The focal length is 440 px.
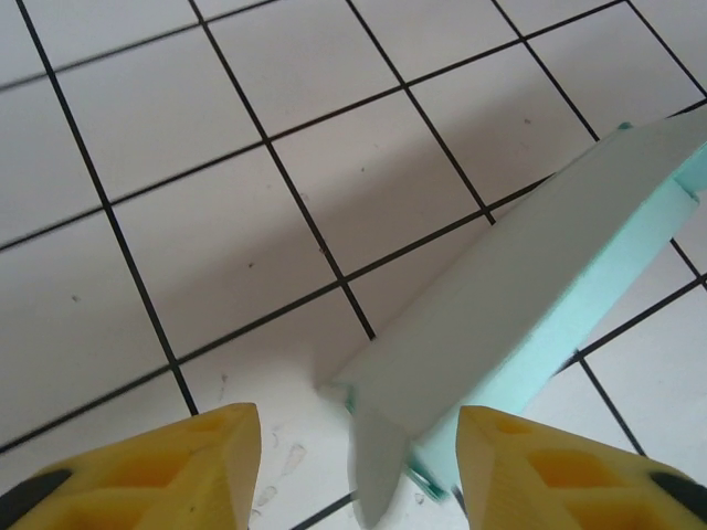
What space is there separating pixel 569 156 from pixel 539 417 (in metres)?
0.17

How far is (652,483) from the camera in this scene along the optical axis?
0.06 m

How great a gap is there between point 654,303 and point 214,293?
0.26 metres

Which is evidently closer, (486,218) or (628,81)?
(486,218)

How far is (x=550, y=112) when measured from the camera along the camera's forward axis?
0.969 ft

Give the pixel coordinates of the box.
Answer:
(530,287)

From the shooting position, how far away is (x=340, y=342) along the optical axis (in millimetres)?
238

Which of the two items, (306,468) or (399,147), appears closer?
(306,468)

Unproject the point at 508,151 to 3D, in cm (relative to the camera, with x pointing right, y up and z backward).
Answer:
(10.2, 7.5, -28.3)

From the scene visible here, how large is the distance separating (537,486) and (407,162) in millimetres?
234

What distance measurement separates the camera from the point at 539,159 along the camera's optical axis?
0.930ft

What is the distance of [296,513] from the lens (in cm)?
21.2

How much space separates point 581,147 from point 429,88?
0.11 metres

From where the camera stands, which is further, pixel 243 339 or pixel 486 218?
pixel 486 218

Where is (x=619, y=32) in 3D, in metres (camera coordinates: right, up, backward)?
(0.199, 0.175, -0.322)

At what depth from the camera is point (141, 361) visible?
0.23 meters

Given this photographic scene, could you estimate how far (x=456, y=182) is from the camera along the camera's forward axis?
273mm

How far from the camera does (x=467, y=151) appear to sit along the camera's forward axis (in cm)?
28.0
